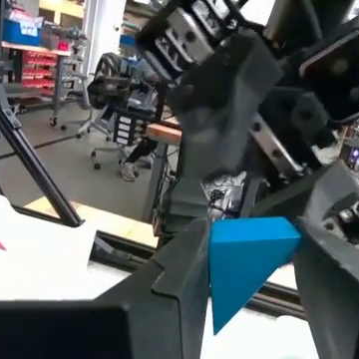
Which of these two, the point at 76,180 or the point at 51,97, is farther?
the point at 51,97

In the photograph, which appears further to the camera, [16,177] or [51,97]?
[51,97]

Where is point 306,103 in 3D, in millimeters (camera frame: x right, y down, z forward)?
(73, -43, 179)

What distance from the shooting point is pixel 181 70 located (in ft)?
0.61

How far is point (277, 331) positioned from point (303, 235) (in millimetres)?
486

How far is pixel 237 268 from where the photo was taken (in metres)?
0.09

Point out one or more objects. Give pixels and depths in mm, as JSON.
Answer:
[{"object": "blue block", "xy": [246, 261], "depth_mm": 88}]

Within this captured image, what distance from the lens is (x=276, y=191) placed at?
182 millimetres

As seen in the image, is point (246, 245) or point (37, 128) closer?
point (246, 245)

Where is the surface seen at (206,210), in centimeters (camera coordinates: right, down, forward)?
(4.5, 5.1, 52.5)

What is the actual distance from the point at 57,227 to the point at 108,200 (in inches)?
88.06

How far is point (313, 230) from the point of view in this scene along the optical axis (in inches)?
3.55

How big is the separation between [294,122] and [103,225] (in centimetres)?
59.1

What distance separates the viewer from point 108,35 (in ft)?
16.64

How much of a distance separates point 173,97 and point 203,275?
108mm

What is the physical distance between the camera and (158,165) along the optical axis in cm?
193.1

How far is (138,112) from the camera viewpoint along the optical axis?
77.36 inches

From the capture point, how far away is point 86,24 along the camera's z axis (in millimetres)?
4903
